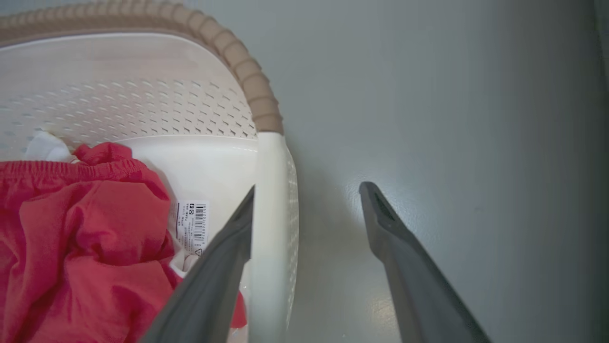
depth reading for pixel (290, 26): 29 centimeters
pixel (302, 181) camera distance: 26 centimeters
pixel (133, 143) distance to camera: 23 centimeters
